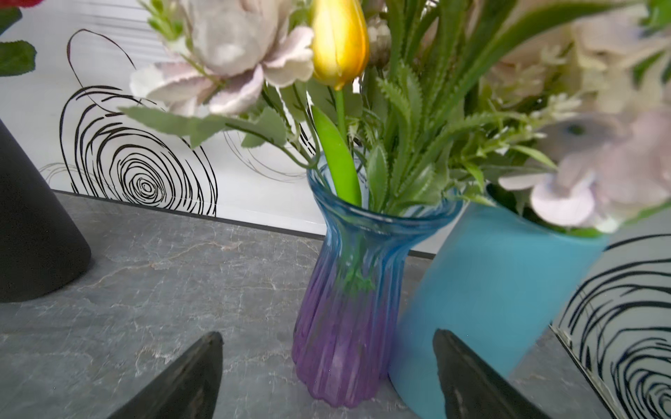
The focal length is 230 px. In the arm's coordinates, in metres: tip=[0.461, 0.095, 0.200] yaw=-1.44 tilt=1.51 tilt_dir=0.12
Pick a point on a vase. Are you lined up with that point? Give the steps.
Vase: at (348, 283)
Going straight down, the gripper lands: below the image
Gap right in the image ≈ 0.021 m
Gap up in the image ≈ 0.075 m
Image right, in the arm's axes = (cos(yaw), sin(yaw)) = (cos(-1.44), sin(-1.44)) = (0.130, -0.991)
Image up, in the arm's axes = (-sin(yaw), cos(yaw)) = (0.991, 0.130)
Move = gap right × image right + gap up × image up = 0.021 × (0.130, -0.991) + 0.075 × (0.991, 0.130) = (0.077, -0.011) m
Goal = tip + move = (0.461, 0.095) + (0.077, -0.011) = (0.538, 0.084) m
Length of the move = √(0.077² + (-0.011)²) = 0.078 m
Lined up (within 0.02 m)? 0.078 ≥ 0.02, so no
